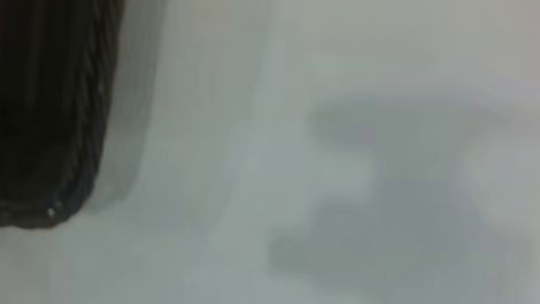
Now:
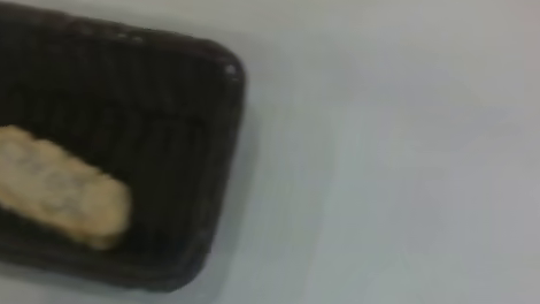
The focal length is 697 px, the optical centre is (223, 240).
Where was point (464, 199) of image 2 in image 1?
[443, 46]
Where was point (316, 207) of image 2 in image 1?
[250, 64]
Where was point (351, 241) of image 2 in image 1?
[294, 109]
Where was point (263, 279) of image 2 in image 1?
[185, 163]
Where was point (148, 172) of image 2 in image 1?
[20, 22]
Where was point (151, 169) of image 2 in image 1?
[23, 18]
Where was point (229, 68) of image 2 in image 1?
out of view
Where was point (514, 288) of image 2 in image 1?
[495, 165]
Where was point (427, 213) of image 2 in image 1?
[394, 67]
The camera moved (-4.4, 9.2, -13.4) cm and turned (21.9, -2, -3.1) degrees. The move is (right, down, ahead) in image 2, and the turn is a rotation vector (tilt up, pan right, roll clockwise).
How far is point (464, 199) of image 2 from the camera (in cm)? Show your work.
In image 1: (443, 46)
Lens distortion: small
Without the rotation = (443, 46) rotated by (-21.9, 2, 3.1) degrees = (467, 329)
Shift in y = 329 − 199 = 130 px
Pixels from centre = 329 − 240 = 89 px
Depth = (focal length × move down − pixels from centre × move ahead) / shift = (697 × 9.2 − 89 × (-13.4)) / 130 = (6412.4 − (-1192.6)) / 130 = 7605 / 130 = 58.5 cm
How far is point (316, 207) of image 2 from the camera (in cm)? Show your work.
In image 1: (250, 64)
Lens distortion: small
Without the rotation = (250, 64) rotated by (-21.9, 2, 3.1) degrees = (276, 337)
Shift in y = 337 − 207 = 130 px
Pixels from centre = 337 − 240 = 97 px
Depth = (focal length × move down − pixels from centre × move ahead) / shift = (697 × 9.2 − 97 × (-13.4)) / 130 = (6412.4 − (-1299.8)) / 130 = 7712.2 / 130 = 59.3 cm
